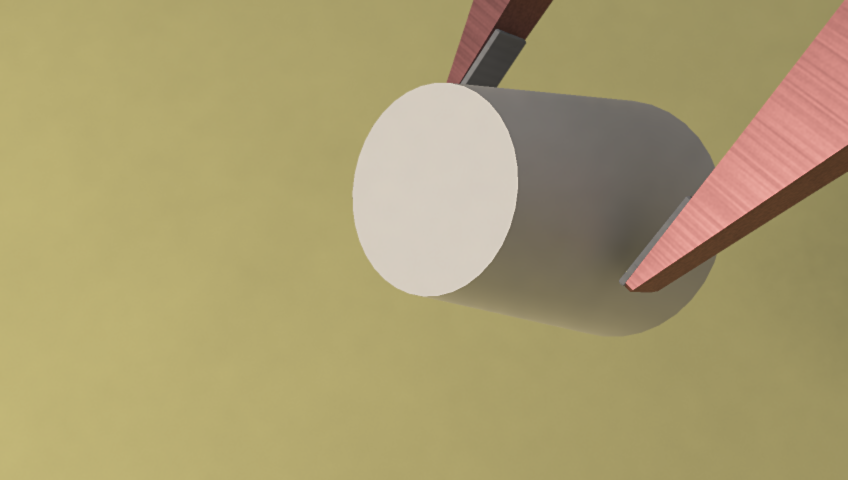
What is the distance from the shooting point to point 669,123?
0.253 m

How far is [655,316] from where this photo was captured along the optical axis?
25.4cm

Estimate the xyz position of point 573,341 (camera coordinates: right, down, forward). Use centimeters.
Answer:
(6.3, 4.3, 40.0)

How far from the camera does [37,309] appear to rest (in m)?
0.425

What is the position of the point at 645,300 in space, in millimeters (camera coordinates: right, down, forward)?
(57, 16, 244)

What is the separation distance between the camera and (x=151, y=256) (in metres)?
0.435

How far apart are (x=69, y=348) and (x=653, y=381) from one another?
9.87 inches

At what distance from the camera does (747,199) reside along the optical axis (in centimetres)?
19.8

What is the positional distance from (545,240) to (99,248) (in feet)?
0.962

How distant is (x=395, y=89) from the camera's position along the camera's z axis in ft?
1.556

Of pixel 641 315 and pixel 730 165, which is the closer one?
pixel 730 165

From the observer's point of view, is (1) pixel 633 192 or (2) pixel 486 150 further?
(1) pixel 633 192

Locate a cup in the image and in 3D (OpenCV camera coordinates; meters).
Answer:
[527, 202], at (0.022, -0.008, 0.198)

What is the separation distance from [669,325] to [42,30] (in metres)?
0.360

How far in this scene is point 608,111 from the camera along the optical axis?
237mm

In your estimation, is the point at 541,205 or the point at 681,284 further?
the point at 681,284

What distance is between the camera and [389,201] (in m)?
0.219

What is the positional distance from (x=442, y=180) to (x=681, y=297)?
0.270 feet
